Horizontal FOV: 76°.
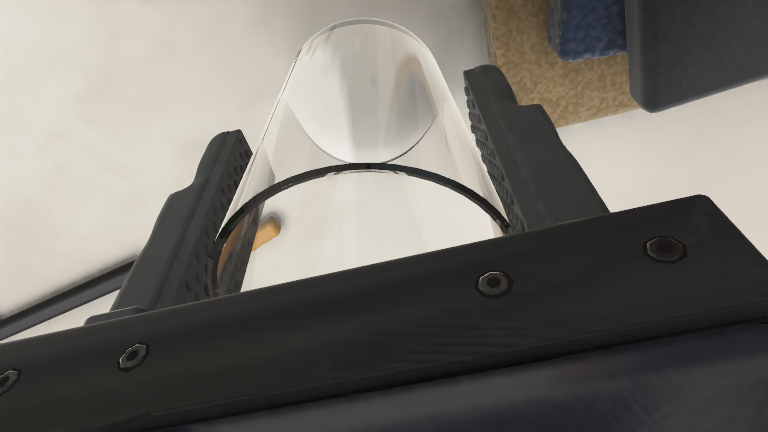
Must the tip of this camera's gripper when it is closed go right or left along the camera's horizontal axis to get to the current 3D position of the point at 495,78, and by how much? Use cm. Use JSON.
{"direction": "right", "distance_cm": 3.8}

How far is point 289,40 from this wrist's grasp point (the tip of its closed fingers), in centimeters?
5.6

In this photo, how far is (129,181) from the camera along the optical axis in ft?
0.72

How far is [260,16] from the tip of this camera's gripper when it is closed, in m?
0.06

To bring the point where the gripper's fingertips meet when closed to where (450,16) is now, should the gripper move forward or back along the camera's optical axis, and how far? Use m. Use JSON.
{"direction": "forward", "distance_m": 0.027}

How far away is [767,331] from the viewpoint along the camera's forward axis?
0.160ft

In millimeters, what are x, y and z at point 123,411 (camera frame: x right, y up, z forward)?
(-33, -25, 62)

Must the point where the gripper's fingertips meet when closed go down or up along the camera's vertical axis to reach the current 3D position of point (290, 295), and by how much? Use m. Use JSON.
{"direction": "down", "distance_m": 0.039}

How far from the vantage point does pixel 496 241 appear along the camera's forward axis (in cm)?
6.8

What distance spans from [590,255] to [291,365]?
1.56 inches

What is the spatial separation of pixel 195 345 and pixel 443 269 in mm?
35

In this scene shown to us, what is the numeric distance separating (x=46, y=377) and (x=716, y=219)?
92 millimetres

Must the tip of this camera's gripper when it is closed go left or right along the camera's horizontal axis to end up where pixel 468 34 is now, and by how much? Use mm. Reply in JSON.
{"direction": "right", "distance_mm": 40}

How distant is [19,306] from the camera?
26.8cm

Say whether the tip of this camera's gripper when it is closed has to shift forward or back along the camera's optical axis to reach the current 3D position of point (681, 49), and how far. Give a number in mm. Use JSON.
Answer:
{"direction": "back", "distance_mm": 19}

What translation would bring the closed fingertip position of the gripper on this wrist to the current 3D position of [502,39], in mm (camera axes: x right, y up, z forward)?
(48, 32, 11)

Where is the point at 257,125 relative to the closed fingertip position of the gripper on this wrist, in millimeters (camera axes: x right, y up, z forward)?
(-44, 10, 52)

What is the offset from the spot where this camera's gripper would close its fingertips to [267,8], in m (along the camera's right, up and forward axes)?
(-0.034, 0.047, 0.023)

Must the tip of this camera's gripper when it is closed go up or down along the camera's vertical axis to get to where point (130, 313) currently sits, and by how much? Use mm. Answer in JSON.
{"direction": "down", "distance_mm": 45}

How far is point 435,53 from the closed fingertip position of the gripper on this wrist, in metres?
0.06
